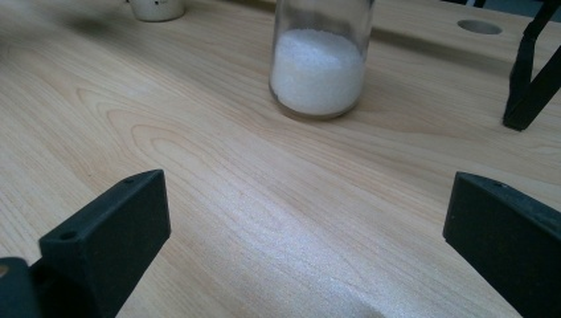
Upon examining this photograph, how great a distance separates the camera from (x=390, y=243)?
0.384 feet

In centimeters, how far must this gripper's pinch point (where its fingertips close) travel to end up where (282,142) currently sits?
5.1

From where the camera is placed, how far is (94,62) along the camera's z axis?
219mm

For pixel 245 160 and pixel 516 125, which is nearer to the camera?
pixel 245 160

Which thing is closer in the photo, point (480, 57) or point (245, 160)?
point (245, 160)

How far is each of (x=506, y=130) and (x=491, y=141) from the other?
0.018 m

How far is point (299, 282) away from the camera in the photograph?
105 millimetres

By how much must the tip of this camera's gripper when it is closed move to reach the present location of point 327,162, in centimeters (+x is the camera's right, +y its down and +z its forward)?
(1.6, -0.5, 3.7)

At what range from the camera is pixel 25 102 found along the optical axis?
18.0 centimetres

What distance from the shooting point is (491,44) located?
0.868 ft

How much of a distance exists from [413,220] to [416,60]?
0.165 meters

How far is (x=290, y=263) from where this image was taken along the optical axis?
11.0 cm

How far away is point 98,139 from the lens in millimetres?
157

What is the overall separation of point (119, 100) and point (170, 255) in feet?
0.399

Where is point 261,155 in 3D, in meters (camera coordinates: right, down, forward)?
(-0.010, -0.002, 0.152)

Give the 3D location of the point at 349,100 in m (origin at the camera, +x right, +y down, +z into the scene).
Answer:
(0.040, -0.034, 0.166)

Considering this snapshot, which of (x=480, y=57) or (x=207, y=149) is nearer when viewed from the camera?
(x=207, y=149)

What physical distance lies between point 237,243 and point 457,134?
5.55 inches

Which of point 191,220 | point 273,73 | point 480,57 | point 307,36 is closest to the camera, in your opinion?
point 191,220

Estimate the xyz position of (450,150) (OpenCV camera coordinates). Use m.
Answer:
(0.094, -0.005, 0.158)

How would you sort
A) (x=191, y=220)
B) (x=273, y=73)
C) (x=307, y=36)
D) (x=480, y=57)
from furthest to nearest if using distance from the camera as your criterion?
1. (x=480, y=57)
2. (x=273, y=73)
3. (x=307, y=36)
4. (x=191, y=220)

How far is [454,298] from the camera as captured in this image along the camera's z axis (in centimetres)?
10.2

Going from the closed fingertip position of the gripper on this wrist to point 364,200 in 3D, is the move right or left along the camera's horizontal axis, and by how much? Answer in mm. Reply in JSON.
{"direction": "right", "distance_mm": 30}

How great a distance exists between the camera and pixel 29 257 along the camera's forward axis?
107mm

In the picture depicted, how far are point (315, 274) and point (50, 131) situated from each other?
0.162m

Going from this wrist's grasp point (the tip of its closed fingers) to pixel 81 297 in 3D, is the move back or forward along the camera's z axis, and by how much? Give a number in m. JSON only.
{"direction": "back", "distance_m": 0.061}

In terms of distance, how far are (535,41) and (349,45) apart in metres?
0.237
